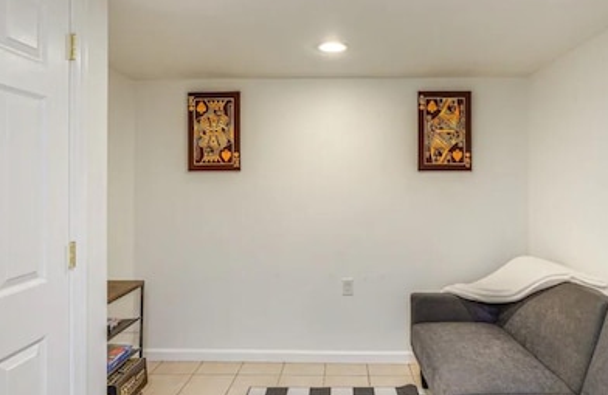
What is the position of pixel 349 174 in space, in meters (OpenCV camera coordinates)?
(0.37, -0.18, 3.13)

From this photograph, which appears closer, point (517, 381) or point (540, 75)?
point (517, 381)

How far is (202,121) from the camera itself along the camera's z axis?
323cm

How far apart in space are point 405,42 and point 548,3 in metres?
0.75

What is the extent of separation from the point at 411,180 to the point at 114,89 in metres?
2.25

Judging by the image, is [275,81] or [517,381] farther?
[275,81]

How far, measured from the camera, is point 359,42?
2.30 meters

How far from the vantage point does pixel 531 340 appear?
2193 mm

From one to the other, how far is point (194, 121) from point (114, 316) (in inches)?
58.1

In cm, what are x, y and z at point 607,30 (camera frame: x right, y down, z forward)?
(157, -86, 195)

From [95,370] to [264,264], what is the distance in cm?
159

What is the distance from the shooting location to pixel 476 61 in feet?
8.53

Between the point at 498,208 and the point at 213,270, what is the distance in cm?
225

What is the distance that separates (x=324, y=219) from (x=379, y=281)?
633mm

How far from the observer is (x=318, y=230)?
3183 mm

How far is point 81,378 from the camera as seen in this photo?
167 centimetres

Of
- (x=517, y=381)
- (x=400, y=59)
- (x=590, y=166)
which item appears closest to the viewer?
(x=517, y=381)

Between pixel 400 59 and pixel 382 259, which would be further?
pixel 382 259

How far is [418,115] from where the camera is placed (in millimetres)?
3043

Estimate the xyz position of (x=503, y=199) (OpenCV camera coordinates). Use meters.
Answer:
(1.54, 0.01, 3.01)

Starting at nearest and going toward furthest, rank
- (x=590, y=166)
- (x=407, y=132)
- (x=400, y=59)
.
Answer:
(x=590, y=166), (x=400, y=59), (x=407, y=132)

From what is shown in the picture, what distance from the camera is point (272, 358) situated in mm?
3237

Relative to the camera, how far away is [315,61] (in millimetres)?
2701
